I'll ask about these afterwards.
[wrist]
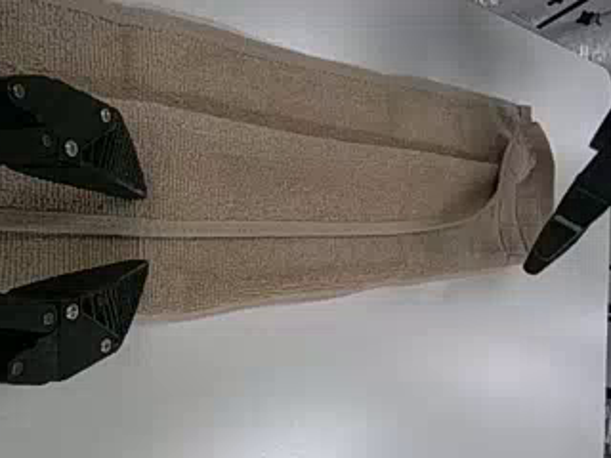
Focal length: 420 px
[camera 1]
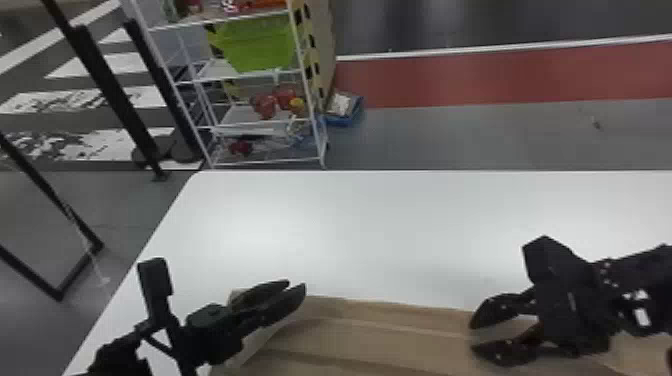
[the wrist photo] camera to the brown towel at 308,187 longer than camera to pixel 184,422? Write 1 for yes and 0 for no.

1

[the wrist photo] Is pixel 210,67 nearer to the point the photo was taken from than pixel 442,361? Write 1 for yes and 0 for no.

1

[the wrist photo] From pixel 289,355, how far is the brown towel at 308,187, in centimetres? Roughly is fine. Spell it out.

eleven centimetres

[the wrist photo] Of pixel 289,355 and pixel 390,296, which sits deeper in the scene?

pixel 390,296

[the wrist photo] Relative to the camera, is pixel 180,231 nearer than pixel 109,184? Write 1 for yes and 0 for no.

0

